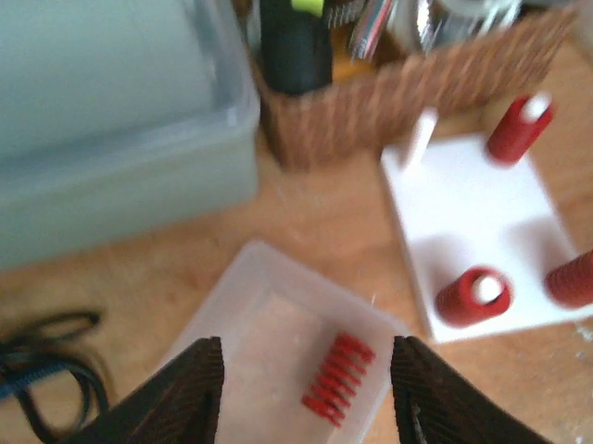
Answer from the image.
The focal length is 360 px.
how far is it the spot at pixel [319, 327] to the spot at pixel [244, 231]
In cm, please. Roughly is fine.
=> About 10 cm.
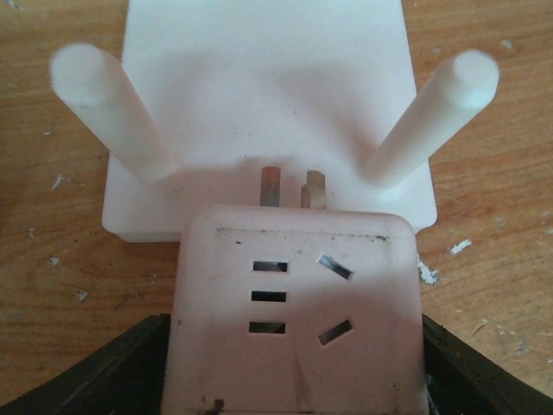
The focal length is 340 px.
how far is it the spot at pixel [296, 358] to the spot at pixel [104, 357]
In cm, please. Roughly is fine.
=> About 4 cm.
